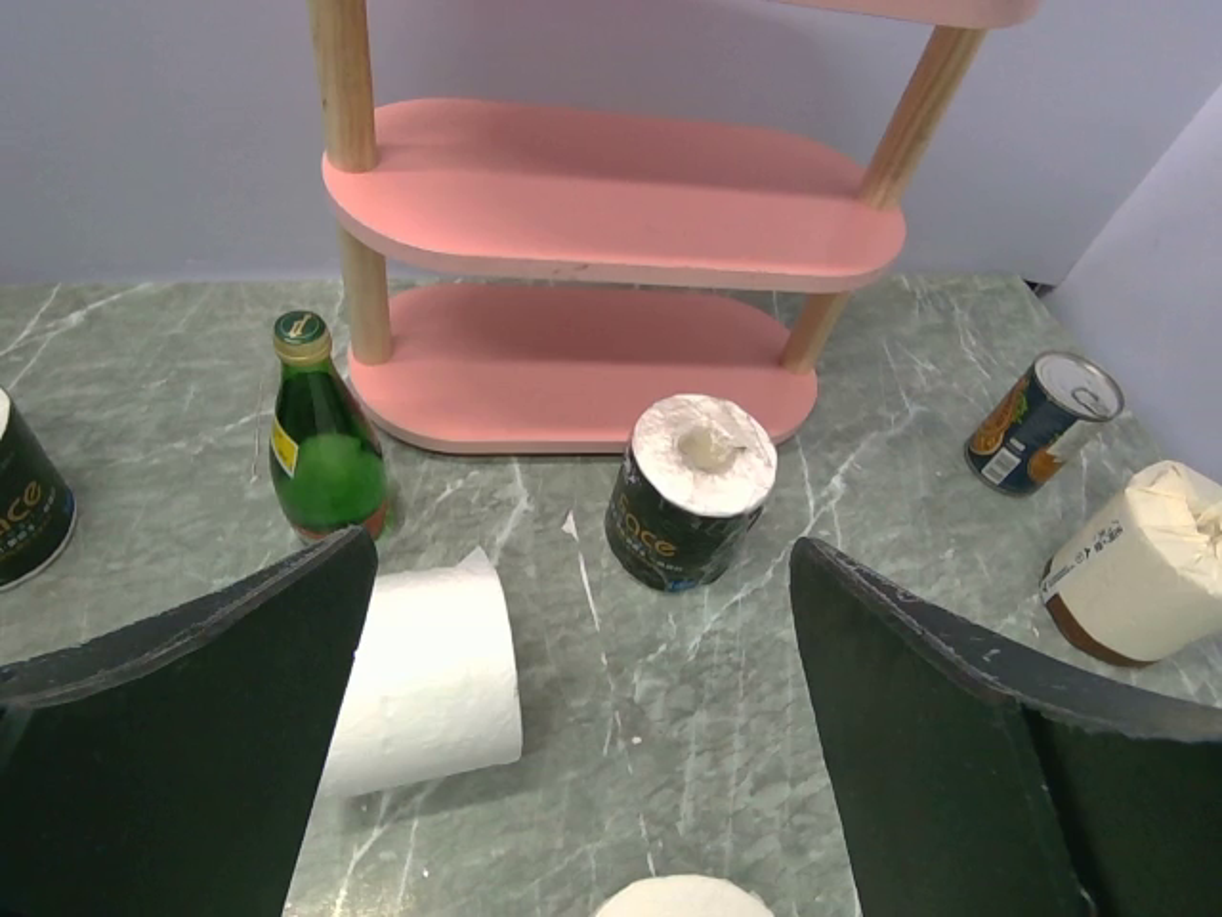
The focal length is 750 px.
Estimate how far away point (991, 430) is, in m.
0.638
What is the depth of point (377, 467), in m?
0.476
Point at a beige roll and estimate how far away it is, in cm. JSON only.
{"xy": [1131, 591], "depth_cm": 51.7}
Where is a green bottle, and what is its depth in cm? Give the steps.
Pixel: (329, 472)
Edges: (272, 428), (367, 421)
Apparent size = √((367 − 272)² + (428 − 421)²) = 95 px
Actual size ≈ 5.3 cm
Distance = focal length × actual size ÷ apparent size = 750 × 5.3 ÷ 95 = 41.8 cm
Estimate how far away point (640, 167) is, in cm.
51.5
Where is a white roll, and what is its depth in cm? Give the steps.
Pixel: (430, 707)
Edges: (386, 575), (429, 779)
Apparent size = √((429 − 386)² + (779 − 575)²) = 208 px
Actual size ≈ 10.7 cm
Distance = focal length × actual size ÷ apparent size = 750 × 10.7 ÷ 208 = 38.6 cm
